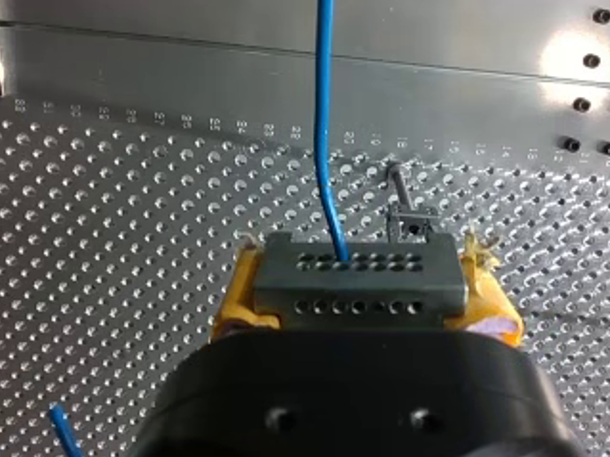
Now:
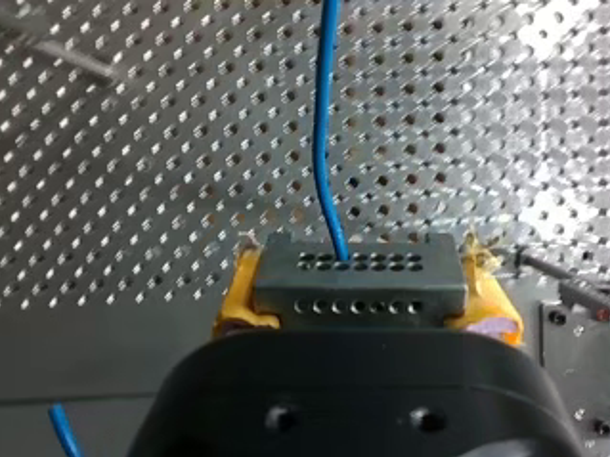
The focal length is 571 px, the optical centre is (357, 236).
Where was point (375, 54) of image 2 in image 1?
out of view
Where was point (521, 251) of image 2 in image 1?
out of view
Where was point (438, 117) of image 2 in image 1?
out of view
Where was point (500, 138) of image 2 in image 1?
out of view
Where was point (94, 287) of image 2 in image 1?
out of view
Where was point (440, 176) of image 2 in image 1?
out of view
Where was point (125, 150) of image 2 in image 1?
out of view
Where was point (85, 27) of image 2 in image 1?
out of view
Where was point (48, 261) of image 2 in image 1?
out of view
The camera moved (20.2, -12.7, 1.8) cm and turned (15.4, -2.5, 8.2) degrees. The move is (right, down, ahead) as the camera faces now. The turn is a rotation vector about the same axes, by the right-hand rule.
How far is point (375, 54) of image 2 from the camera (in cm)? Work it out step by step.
Match in image 1: out of view, so can't triangulate
Depth by eye ≈ 38.5 cm
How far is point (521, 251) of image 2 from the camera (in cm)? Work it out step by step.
Match in image 1: out of view, so can't triangulate
Depth by eye ≈ 39.9 cm
